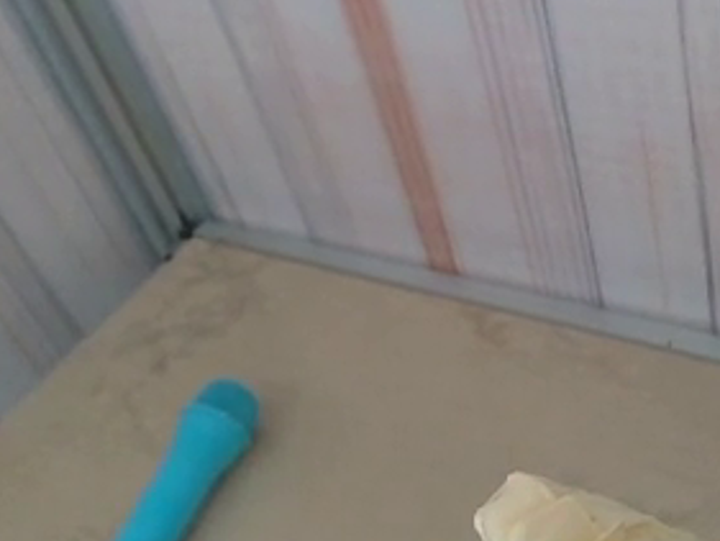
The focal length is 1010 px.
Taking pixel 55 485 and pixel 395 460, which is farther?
pixel 55 485

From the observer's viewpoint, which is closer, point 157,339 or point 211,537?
point 211,537

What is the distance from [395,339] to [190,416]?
6.13 inches

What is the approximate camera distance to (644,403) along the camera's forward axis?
619 mm

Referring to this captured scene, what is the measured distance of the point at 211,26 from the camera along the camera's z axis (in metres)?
0.787

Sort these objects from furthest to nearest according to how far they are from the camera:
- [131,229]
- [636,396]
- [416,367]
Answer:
[131,229] > [416,367] > [636,396]

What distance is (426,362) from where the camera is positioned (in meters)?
0.712

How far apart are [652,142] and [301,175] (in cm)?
33.5

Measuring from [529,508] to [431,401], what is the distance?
23.15 inches

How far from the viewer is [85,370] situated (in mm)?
826

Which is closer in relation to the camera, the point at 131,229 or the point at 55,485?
the point at 55,485

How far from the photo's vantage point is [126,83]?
2.905 ft

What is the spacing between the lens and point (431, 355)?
0.715 metres

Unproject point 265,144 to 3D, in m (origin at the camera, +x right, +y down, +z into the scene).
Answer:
(-0.075, -0.103, 0.847)

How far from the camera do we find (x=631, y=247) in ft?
2.194

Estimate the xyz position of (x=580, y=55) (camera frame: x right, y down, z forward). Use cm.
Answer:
(13.2, -12.8, 59.1)

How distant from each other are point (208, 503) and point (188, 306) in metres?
0.217

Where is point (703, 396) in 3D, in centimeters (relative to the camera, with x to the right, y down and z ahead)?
(21.4, 7.9, 60.8)

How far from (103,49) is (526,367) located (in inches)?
17.68

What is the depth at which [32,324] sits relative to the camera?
35.54 inches

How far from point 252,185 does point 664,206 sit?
396mm

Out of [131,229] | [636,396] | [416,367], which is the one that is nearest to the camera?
[636,396]

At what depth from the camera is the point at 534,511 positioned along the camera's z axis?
0.320ft
